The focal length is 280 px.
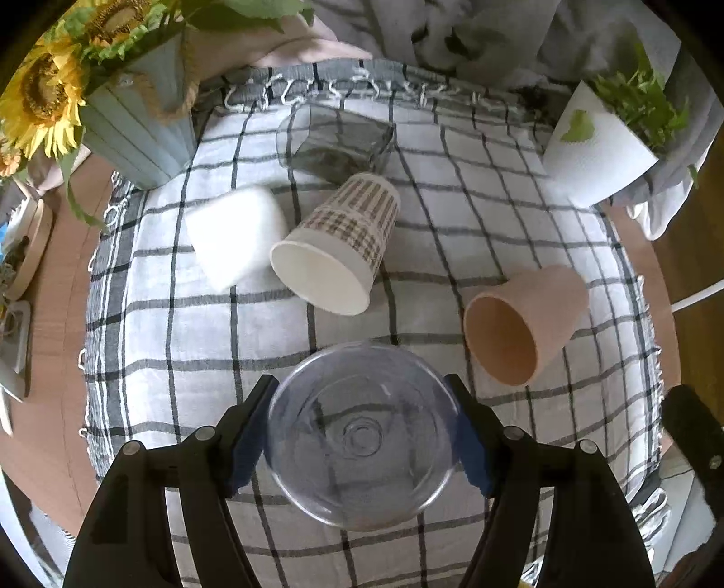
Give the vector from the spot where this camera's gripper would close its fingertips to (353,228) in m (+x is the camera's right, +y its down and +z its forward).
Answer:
(-0.003, -0.082, 0.033)

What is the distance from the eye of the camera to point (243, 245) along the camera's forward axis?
0.553 feet

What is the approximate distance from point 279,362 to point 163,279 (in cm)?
13.5

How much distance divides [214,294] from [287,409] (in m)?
0.157

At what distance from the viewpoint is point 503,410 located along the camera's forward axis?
0.647ft

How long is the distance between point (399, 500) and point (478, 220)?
25.5cm

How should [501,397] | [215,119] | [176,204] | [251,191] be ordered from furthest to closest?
[215,119]
[176,204]
[501,397]
[251,191]

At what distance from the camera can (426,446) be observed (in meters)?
0.082

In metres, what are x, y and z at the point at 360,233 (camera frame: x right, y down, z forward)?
(0.001, -0.044, 0.164)

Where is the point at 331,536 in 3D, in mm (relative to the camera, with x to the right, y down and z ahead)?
(-21, 176, 159)

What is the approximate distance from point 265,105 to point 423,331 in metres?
0.334

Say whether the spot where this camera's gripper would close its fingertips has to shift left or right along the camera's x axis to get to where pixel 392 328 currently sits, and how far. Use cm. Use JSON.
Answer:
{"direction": "right", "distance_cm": 2.6}

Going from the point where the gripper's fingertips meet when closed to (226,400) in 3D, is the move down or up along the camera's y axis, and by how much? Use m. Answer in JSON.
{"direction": "down", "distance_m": 0.035}

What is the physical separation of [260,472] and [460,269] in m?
0.232

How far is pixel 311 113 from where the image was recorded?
0.704 ft

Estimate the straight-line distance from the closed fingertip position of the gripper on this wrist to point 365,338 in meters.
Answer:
0.077

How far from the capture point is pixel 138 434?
6.42 inches

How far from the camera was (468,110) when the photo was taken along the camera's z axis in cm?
30.5

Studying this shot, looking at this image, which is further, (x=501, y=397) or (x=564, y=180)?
(x=564, y=180)

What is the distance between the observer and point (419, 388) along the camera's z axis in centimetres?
9.0

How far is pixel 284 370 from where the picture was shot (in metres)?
0.194

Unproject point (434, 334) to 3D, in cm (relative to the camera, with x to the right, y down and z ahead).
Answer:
(5.9, 2.2, 21.1)

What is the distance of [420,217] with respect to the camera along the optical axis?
0.243 metres

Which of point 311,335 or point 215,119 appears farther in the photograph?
point 215,119

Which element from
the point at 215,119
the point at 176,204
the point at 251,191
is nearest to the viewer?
the point at 251,191

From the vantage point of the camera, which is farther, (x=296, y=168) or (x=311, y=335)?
(x=296, y=168)

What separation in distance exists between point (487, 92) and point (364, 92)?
0.189 m
